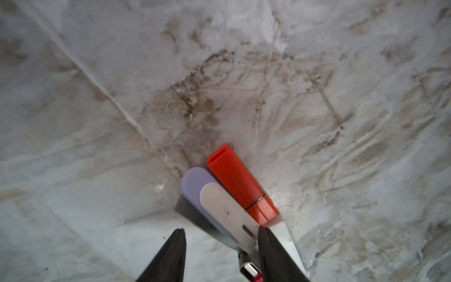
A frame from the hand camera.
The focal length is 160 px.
How wide is the orange-red flash drive from the gripper's point of view? (Unit: millimetres) Roughly is fine. -> About 17mm, judging by the image.
What's the real length of the orange-red flash drive, longest dimension? (Unit: millimetres) Roughly is fine. -> 55mm end to end.
Checking: how far is the orange-red flash drive from my camera right now? (Unit: millimetres) Roughly is fine. -> The depth is 93mm.
